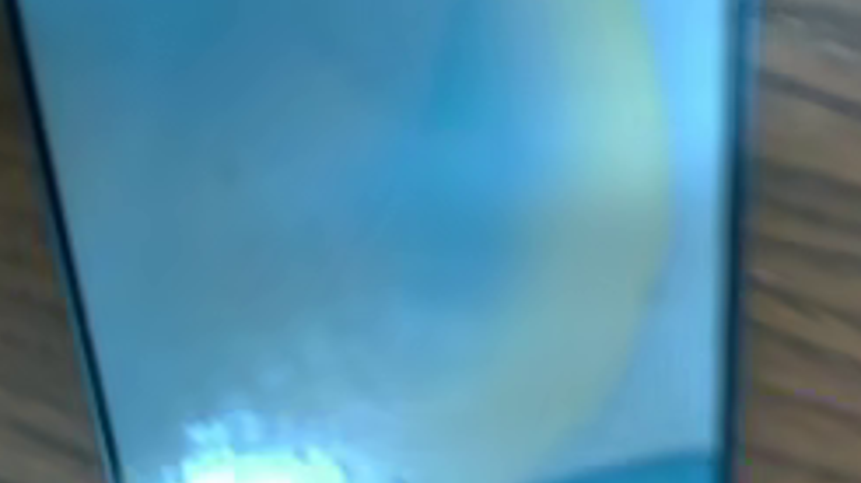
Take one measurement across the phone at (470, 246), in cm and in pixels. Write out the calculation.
Real size ≈ 7.3 cm
Endpoints: (61, 246), (733, 246)
Size in pixels = 733 - 61 = 672 px
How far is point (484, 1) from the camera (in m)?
0.112
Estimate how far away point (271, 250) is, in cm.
12.4
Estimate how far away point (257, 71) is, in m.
0.116
